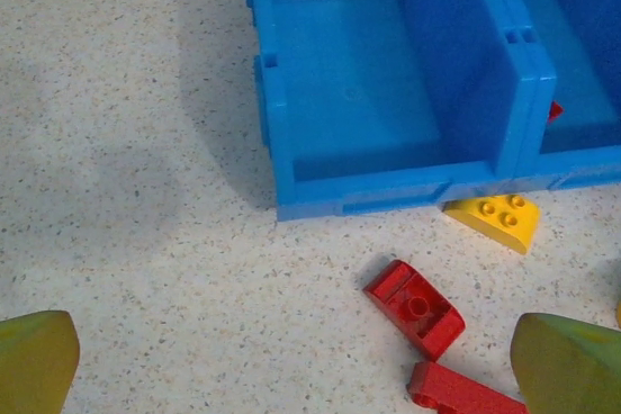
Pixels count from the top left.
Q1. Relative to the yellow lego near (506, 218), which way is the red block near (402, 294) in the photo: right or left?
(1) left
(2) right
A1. (1) left

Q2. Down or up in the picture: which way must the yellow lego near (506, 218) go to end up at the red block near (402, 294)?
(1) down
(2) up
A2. (1) down

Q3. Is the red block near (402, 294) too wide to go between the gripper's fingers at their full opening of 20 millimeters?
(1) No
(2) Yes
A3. (2) Yes

